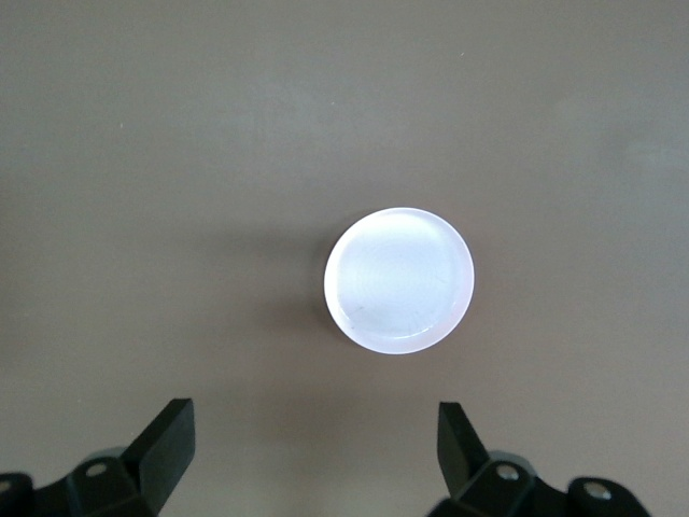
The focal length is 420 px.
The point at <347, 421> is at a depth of 562 mm.
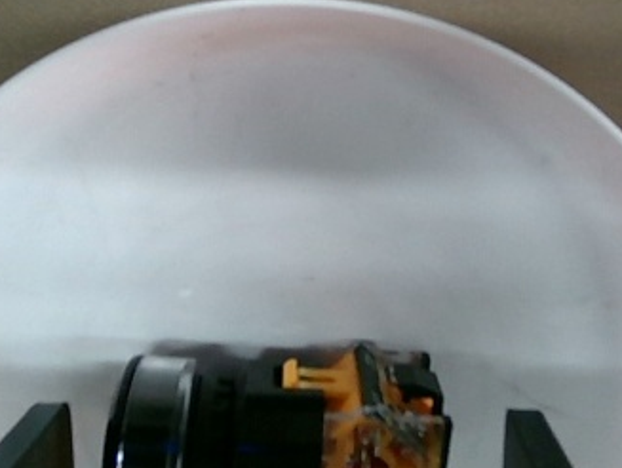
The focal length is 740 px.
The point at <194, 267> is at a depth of 165 mm.
